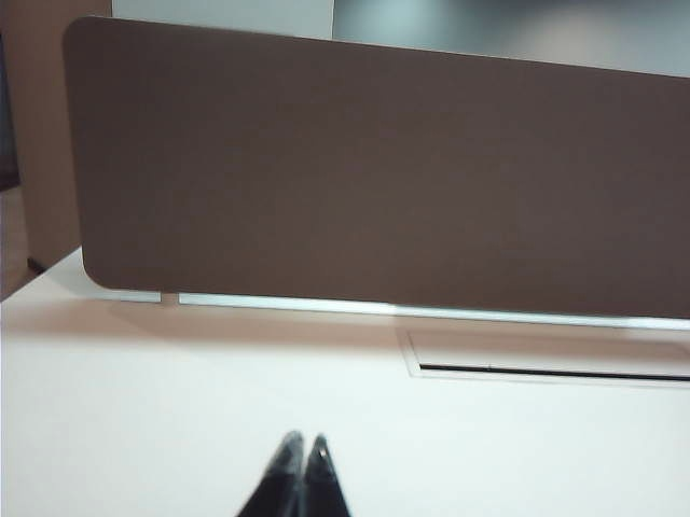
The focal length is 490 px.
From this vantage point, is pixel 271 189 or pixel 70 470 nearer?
pixel 70 470

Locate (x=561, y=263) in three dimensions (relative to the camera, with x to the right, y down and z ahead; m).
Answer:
(0.274, 0.005, 0.650)

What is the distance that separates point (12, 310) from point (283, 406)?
15.06 inches

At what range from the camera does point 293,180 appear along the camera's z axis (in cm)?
58.2

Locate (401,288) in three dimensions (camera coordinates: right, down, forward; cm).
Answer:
(6.4, 3.8, 65.3)

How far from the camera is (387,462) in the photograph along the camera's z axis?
0.414m

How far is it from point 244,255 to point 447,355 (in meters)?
0.282

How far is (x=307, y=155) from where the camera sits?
571 millimetres

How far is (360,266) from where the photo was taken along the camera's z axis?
2.085 feet

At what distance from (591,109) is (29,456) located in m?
0.648

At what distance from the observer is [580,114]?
1.866 feet

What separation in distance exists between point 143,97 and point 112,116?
42 millimetres

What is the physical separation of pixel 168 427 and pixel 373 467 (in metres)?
0.182

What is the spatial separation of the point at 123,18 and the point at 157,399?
15.17 inches

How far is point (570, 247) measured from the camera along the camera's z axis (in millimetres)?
640

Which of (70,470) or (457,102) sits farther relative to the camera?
(457,102)

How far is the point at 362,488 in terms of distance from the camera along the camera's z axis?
0.384 m

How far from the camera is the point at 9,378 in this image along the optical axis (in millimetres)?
476

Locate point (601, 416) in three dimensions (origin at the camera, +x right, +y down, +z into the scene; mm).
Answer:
(254, 161, 506)

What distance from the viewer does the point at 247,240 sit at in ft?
2.006

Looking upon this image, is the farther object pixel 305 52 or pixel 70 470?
pixel 305 52
